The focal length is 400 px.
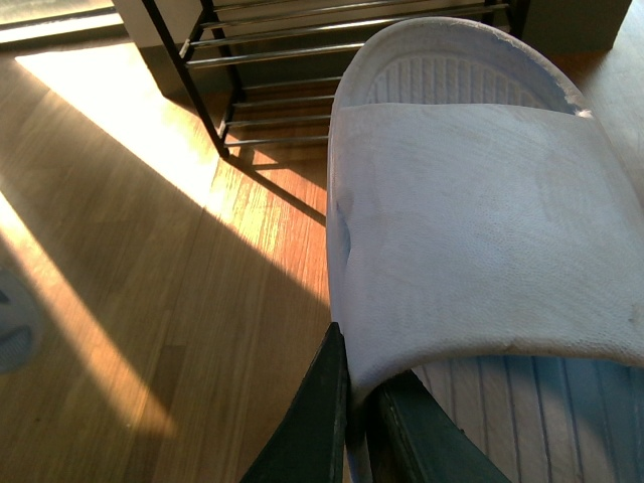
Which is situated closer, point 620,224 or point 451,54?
point 620,224

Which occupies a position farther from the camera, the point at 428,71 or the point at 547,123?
the point at 428,71

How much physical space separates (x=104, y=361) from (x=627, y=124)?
2.990ft

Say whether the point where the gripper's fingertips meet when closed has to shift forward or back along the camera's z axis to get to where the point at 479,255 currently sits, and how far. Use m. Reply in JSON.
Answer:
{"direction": "back", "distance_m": 0.023}

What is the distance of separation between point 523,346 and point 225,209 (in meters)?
0.689

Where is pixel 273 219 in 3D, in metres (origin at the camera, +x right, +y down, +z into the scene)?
(-0.084, -0.045, 0.689)

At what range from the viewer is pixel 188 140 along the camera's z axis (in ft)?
2.793

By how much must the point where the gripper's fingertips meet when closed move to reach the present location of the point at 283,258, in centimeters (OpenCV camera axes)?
(-7.0, -0.4, 54.1)

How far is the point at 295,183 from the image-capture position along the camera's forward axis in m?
0.726

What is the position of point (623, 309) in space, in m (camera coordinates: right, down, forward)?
(0.056, 0.012, 0.074)

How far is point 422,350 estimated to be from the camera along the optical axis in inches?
2.75

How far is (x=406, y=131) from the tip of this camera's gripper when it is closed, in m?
0.054

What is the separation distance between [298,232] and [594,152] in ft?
1.861

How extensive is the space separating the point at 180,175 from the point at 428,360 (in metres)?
0.797

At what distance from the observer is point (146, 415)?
536 millimetres

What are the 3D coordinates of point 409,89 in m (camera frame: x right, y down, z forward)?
(0.031, -0.057, 0.145)

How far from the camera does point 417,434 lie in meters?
0.062

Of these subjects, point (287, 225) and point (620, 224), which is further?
point (287, 225)

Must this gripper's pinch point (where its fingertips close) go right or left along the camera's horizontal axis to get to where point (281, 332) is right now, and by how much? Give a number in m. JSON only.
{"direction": "left", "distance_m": 0.066}

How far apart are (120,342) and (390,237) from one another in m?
0.634

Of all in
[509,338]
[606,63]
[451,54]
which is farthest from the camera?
[606,63]

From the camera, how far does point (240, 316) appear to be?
596mm

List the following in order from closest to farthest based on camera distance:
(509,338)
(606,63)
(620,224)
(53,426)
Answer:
(509,338)
(620,224)
(53,426)
(606,63)

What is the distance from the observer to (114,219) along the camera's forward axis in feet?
2.465

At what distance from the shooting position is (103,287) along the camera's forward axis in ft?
2.197

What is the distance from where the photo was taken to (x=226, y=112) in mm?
862
